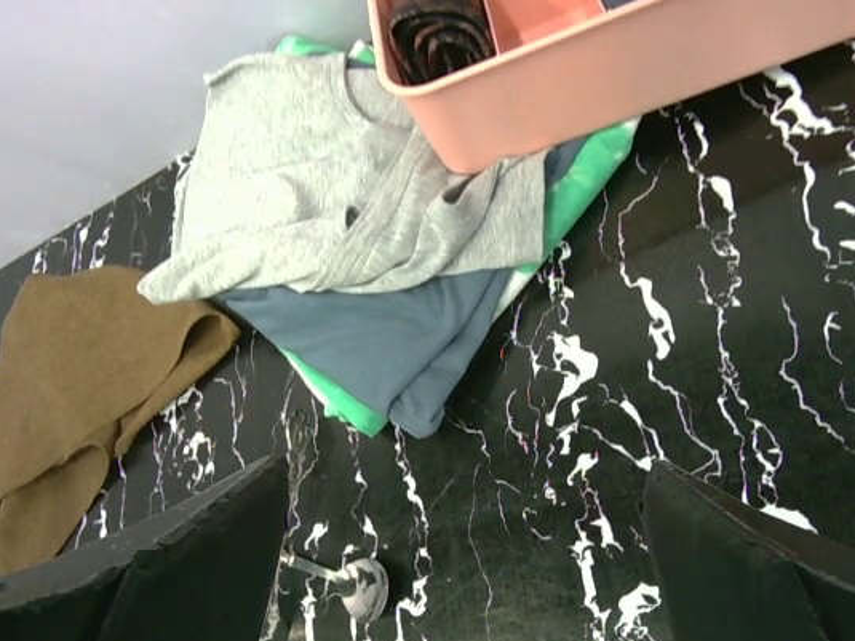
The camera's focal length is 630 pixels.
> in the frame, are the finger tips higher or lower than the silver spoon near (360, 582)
In the frame, the finger tips appear higher than the silver spoon near (360, 582).
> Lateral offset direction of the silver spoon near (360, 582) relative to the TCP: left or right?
The silver spoon near (360, 582)? left.
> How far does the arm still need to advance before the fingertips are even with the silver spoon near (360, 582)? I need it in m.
Something like 0.073m.
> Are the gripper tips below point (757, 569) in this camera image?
No.
